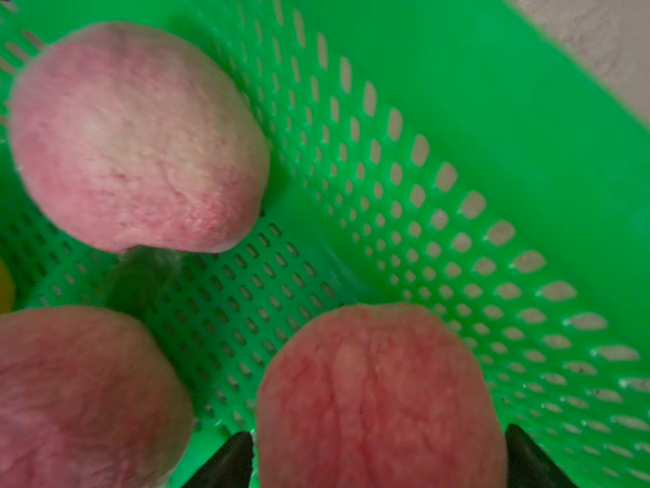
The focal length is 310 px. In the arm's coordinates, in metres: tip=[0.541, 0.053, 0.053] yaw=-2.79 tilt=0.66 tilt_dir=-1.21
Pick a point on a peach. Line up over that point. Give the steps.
Peach: pixel (379, 413)
Spot straight below the gripper: (373, 449)
Offset right in the image ≈ 0.001 m
Offset up in the image ≈ 0.015 m
Image right, in the arm's axes = (cos(yaw), sin(yaw)) = (cos(-2.79), sin(-2.79)) = (-0.939, -0.344)
Image up, in the arm's axes = (-sin(yaw), cos(yaw)) = (0.344, -0.939)
Move = offset right * image right + offset up * image up = 0.001 * (-0.939, -0.344) + 0.015 * (0.344, -0.939) = (0.004, -0.014) m
Goal = tip + move = (0.541, 0.053) + (0.004, -0.014) = (0.545, 0.039) m
Distance to move = sqrt(0.004^2 + (-0.014)^2) = 0.015 m
Lined up before moving (within 0.02 m)? 0.015 < 0.02, so yes
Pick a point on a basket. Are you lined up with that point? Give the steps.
Basket: pixel (598, 189)
Spot straight below the gripper: (373, 449)
Offset right in the image ≈ 0.035 m
Offset up in the image ≈ 0.052 m
Image right, in the arm's axes = (cos(yaw), sin(yaw)) = (cos(-2.79), sin(-2.79)) = (-0.939, -0.344)
Image up, in the arm's axes = (-sin(yaw), cos(yaw)) = (0.344, -0.939)
Move = offset right * image right + offset up * image up = 0.035 * (-0.939, -0.344) + 0.052 * (0.344, -0.939) = (-0.015, -0.061) m
Goal = tip + move = (0.541, 0.053) + (-0.015, -0.061) = (0.526, -0.008) m
Distance to move = sqrt((-0.015)^2 + (-0.061)^2) = 0.063 m
Lined up (within 0.02 m)? 0.063 >= 0.02, so no
